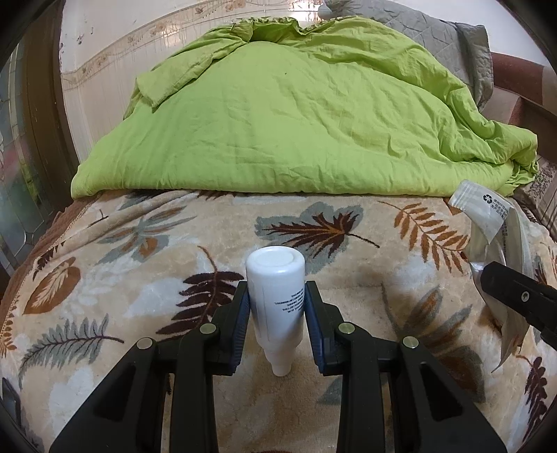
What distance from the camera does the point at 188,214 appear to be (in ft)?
1.02

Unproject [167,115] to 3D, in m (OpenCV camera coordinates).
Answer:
(-0.215, -0.225, 0.331)

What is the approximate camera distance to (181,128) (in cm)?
32.9

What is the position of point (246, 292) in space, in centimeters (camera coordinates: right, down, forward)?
(-1.6, 3.1, 10.7)

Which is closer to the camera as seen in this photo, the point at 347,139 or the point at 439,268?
the point at 439,268

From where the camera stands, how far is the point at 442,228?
0.809 feet

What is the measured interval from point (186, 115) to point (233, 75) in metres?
0.13

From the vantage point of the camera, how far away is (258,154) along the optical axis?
0.32 metres

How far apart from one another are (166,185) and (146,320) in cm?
25.5

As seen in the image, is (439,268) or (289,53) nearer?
(439,268)

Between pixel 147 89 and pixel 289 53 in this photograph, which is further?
pixel 289 53

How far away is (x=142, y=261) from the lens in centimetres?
23.0

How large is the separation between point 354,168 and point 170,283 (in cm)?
29.8

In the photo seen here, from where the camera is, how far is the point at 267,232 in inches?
10.54

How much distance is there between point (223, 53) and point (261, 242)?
0.44 m

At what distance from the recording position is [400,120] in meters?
0.36

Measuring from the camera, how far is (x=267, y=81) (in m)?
0.34
